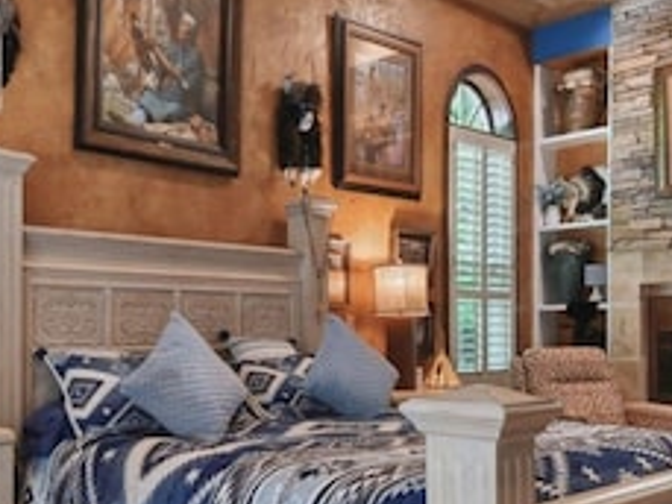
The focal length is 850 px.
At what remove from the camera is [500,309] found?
268 inches

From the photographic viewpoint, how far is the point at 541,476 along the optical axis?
2.43m

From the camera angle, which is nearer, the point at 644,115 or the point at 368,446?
the point at 368,446

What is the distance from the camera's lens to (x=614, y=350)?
263 inches

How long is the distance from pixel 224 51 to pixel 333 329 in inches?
67.3

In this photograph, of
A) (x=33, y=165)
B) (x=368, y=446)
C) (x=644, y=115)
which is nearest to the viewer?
(x=368, y=446)

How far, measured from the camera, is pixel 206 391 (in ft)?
10.3

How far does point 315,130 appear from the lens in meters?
5.04

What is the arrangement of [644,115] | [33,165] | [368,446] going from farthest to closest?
[644,115], [33,165], [368,446]

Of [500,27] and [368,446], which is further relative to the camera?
[500,27]

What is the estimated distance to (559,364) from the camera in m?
5.56

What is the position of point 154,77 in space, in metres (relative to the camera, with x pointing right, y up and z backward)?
(-0.93, 0.88, -4.25)

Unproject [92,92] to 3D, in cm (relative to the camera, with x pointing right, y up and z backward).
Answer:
(-116, 75, -391)

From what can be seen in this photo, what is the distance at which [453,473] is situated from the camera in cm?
192

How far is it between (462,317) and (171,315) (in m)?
3.03

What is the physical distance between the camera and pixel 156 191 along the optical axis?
14.0 feet

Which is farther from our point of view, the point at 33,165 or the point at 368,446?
the point at 33,165

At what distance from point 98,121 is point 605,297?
4.42 metres

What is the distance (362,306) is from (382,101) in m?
1.35

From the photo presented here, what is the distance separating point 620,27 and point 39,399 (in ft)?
17.3

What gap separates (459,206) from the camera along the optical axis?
6.43 meters

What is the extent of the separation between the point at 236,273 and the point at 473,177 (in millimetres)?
2723

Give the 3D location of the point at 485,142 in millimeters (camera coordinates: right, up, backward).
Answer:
(1028, 790, -6761)
